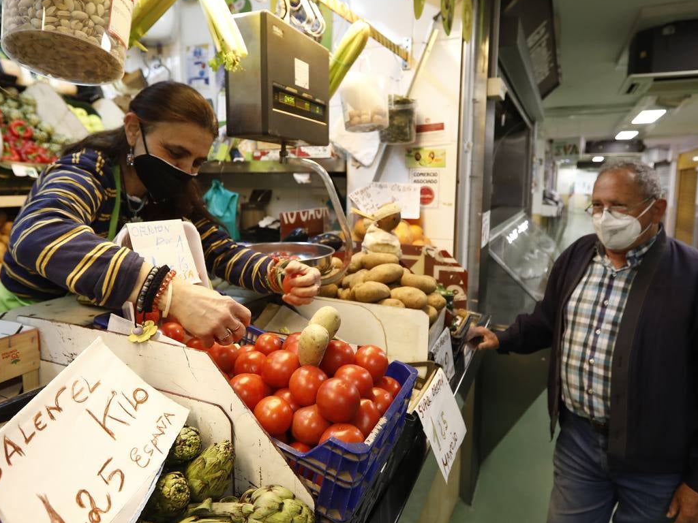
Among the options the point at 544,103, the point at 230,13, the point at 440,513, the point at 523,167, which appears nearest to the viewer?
the point at 230,13

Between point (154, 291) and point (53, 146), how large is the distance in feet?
8.57

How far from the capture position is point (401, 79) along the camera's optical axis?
2.85 m

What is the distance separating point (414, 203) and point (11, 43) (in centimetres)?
224

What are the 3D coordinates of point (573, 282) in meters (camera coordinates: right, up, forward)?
(0.90, -0.08, 1.95)

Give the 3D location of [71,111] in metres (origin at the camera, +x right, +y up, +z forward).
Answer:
(-1.95, 1.06, 3.30)

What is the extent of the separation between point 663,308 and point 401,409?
1130mm

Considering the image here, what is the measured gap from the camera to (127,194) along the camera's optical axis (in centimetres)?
159

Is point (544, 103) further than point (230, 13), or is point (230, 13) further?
point (544, 103)

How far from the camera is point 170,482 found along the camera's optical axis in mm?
771

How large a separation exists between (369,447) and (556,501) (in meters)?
1.61

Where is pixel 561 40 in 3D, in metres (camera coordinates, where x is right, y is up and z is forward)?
(2.15, 2.24, 4.92)

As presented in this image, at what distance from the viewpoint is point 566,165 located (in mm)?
21091

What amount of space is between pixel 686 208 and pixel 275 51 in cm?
1662

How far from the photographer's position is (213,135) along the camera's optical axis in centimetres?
159

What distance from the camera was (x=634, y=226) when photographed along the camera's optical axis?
1.71m

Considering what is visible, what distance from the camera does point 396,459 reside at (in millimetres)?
1134

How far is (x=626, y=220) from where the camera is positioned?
5.61 ft

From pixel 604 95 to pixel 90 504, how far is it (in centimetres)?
861

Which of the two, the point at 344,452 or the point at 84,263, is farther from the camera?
the point at 84,263

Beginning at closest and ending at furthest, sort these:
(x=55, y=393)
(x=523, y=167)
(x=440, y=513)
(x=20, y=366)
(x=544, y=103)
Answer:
1. (x=55, y=393)
2. (x=20, y=366)
3. (x=440, y=513)
4. (x=523, y=167)
5. (x=544, y=103)

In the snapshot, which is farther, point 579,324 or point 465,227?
point 465,227

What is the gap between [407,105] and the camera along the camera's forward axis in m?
2.70
